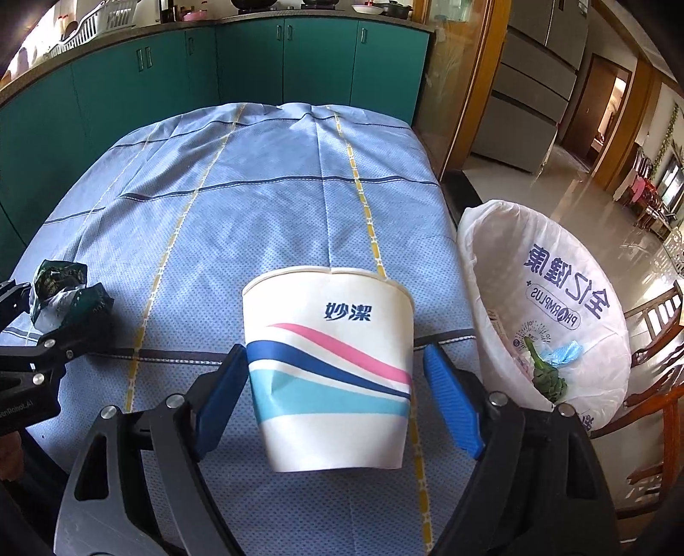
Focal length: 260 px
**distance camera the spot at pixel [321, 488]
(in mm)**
94

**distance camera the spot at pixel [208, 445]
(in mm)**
64

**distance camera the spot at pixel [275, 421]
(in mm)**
84

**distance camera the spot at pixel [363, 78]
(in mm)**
1260

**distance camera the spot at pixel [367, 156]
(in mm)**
267

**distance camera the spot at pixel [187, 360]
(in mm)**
124

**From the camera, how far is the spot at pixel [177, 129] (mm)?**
311

